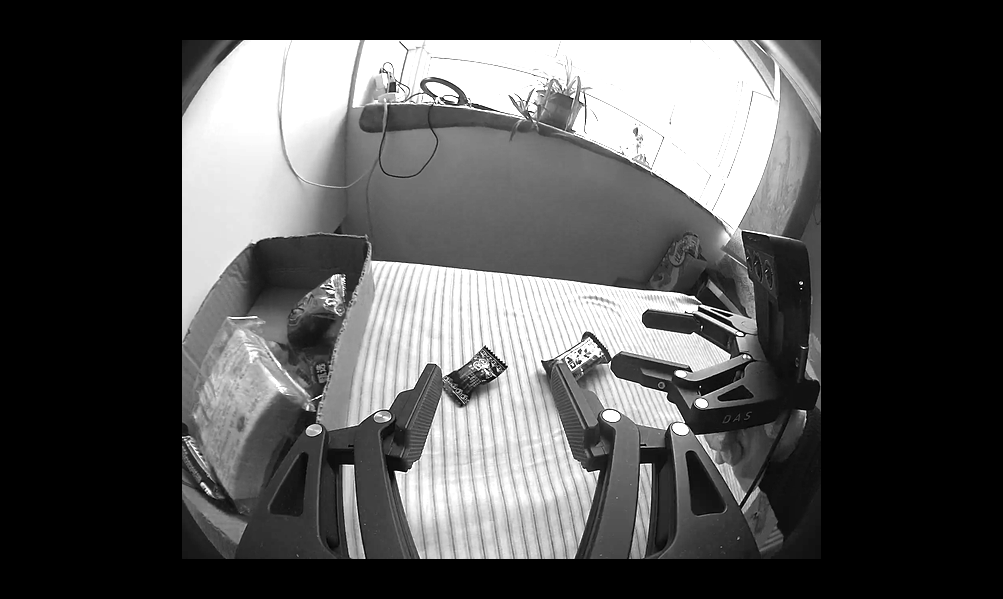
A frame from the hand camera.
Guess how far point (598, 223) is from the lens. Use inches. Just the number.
26.7
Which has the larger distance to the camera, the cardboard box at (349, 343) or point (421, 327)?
point (421, 327)
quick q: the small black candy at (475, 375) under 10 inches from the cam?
Yes.
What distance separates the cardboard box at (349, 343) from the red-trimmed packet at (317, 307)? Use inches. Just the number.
1.6
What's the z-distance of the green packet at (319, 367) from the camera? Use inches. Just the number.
5.8
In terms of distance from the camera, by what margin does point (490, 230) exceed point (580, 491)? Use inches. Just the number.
20.5
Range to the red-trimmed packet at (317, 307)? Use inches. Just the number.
5.7
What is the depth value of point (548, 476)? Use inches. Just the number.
5.8
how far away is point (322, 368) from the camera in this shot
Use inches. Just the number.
5.8
